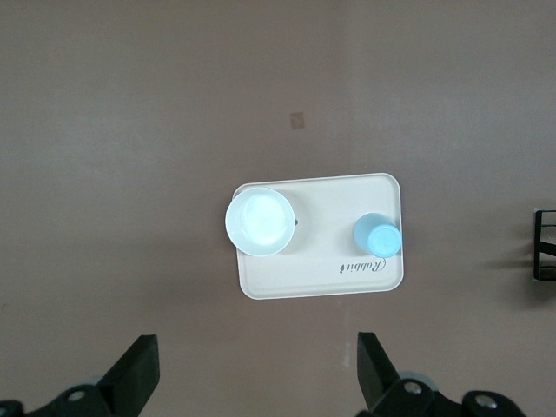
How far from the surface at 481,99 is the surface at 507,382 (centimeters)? 53.6
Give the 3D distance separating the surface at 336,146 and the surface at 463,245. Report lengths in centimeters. 29.9
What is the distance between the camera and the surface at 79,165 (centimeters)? 63.2
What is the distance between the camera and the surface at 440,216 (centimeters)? 61.7
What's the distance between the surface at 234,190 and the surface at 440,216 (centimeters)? 38.1
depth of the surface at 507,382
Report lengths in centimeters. 64.2
